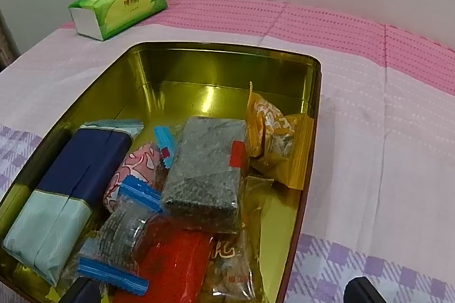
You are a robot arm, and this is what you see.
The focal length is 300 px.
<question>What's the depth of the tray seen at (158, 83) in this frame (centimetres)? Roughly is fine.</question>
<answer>It's 28 centimetres away.</answer>
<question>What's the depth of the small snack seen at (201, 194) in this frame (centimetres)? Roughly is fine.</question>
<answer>It's 14 centimetres away.</answer>
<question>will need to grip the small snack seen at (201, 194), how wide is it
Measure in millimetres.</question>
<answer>roughly 36 millimetres</answer>
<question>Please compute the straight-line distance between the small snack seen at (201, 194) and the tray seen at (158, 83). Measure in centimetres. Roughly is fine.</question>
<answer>About 20 centimetres, straight-line.</answer>
